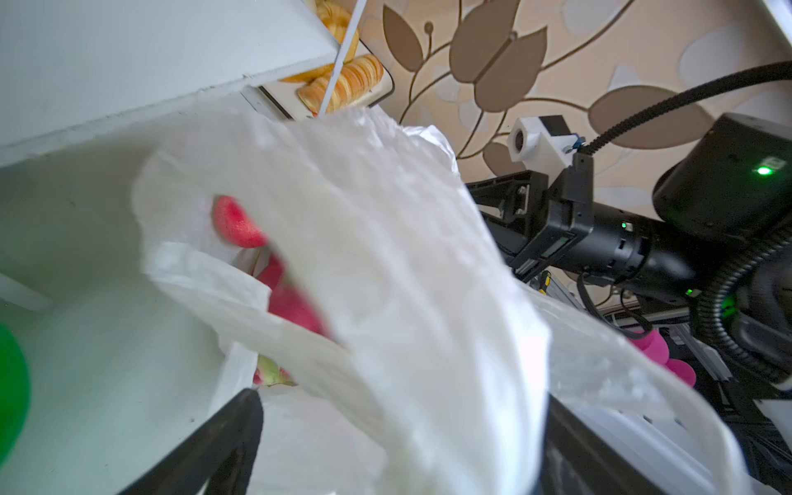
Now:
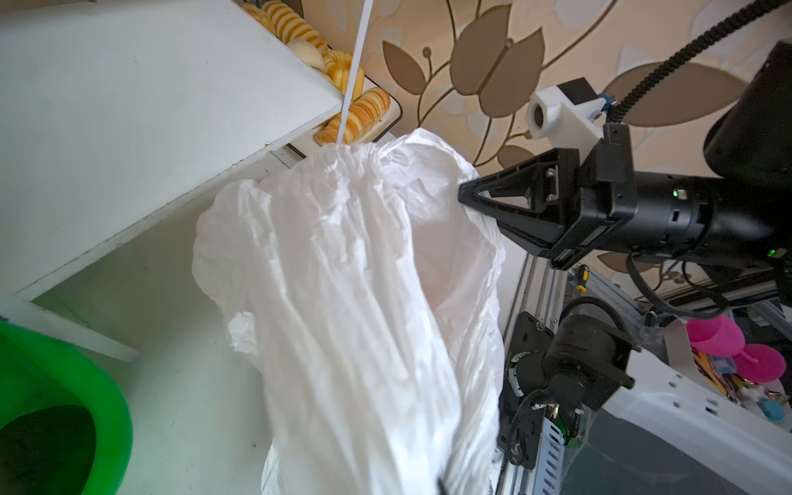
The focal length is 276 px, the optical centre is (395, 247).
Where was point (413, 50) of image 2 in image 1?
[414, 23]
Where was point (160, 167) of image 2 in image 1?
[101, 69]
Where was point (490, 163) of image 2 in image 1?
[474, 157]
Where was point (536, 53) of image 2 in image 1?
[538, 52]
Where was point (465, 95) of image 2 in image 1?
[461, 83]
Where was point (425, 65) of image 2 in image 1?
[425, 41]
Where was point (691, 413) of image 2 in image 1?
[630, 419]
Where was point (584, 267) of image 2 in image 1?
[547, 274]
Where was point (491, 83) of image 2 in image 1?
[488, 75]
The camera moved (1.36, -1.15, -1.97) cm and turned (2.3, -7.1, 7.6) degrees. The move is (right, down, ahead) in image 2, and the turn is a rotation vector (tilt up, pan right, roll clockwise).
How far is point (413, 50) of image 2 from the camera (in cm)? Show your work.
Same point in image 1: (414, 23)
Lens distortion: small, but non-square pixels can throw off triangulation
Estimated depth ≈ 51.0 cm
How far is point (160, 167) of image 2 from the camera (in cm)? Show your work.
Same point in image 1: (101, 69)
Lens distortion: small, but non-square pixels can throw off triangulation
Estimated depth ≈ 19.9 cm
